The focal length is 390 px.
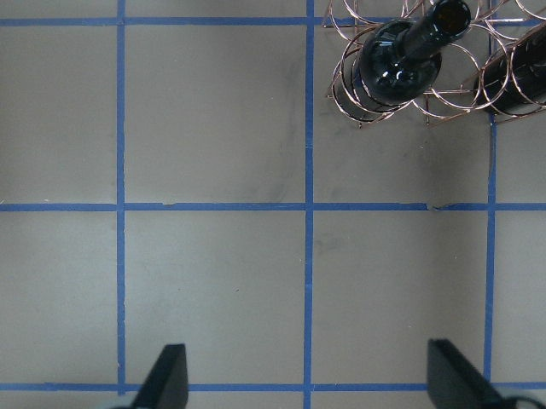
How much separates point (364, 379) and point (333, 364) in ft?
0.150

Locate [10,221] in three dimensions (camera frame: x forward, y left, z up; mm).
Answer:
(510, 348, -25)

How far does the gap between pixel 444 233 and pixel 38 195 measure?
1.733 feet

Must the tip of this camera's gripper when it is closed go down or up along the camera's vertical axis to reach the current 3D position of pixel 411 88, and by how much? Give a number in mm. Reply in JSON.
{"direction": "up", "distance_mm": 159}

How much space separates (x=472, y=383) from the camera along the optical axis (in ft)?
0.374

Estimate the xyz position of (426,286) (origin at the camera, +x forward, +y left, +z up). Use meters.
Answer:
(0.515, -0.193, -0.111)

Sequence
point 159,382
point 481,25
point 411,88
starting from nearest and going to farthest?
1. point 159,382
2. point 411,88
3. point 481,25

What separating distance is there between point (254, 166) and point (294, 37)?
17.2 centimetres

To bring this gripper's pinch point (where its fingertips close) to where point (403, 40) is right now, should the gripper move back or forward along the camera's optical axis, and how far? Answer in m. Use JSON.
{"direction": "forward", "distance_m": 0.148}

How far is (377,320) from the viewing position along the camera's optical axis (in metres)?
0.516

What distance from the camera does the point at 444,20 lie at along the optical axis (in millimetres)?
256

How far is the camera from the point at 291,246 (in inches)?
20.17

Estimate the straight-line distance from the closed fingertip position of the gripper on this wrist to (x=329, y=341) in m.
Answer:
0.382

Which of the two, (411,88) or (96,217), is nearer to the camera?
(411,88)

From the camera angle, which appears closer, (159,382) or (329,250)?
(159,382)

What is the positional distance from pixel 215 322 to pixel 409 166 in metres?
0.323

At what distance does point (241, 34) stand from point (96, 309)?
15.86 inches

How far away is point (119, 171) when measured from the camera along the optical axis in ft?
1.669

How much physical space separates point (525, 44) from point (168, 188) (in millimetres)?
426

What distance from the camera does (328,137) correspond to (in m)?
0.508

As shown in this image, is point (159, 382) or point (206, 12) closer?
point (159, 382)

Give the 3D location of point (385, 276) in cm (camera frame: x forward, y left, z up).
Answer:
(51.4, -14.0, -9.7)

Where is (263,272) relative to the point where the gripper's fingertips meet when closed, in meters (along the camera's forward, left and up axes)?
(0.354, 0.030, -0.032)

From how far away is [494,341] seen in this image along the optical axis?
518mm

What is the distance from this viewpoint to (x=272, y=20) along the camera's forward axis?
502mm

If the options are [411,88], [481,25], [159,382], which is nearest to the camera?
[159,382]

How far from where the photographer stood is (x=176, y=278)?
513mm
